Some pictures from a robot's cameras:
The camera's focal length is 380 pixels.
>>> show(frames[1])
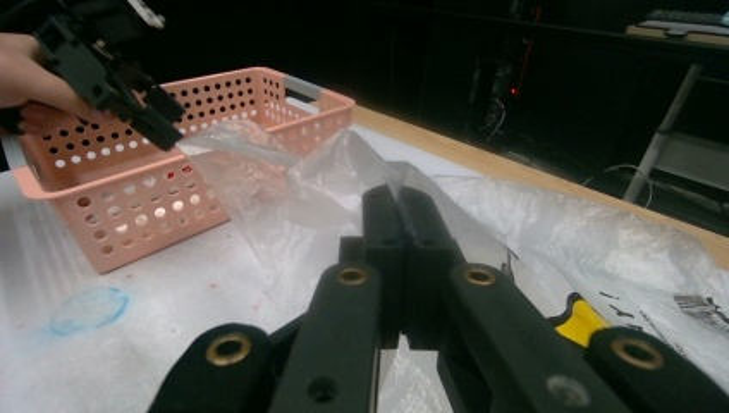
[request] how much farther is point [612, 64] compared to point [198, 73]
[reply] Point [612, 64] sits 420 mm further back.
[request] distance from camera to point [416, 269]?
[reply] It's roughly 76 mm from the lens.
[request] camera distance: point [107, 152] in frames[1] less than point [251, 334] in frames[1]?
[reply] Nope.
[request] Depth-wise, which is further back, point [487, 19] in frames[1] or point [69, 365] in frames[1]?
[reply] Point [487, 19] in frames[1] is deeper.
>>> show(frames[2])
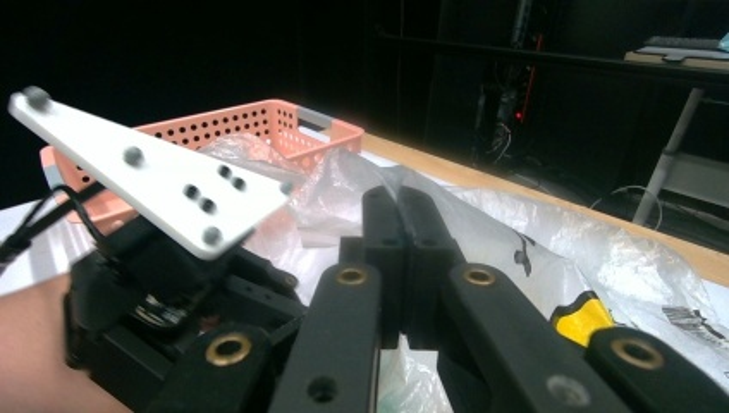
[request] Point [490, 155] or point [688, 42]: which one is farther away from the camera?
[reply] Point [490, 155] lies farther out.
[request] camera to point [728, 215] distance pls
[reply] It's roughly 1357 mm from the lens.
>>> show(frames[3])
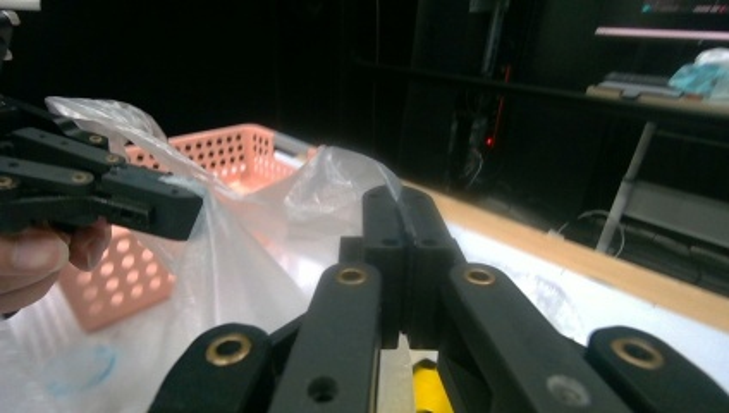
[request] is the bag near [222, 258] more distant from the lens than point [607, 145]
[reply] Nope.
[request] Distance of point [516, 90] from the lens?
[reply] Approximately 1009 mm.
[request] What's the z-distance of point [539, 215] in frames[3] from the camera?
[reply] About 1788 mm from the camera.
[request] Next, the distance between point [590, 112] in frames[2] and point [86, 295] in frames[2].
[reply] Best guess: 1882 mm.
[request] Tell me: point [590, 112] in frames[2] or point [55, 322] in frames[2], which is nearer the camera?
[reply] Should be point [55, 322] in frames[2].
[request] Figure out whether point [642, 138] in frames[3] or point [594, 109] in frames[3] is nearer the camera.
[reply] Point [594, 109] in frames[3], I think.
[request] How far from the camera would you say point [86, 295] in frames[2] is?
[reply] Its depth is about 129 mm.
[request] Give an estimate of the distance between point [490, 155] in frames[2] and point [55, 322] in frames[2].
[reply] About 1949 mm apart.
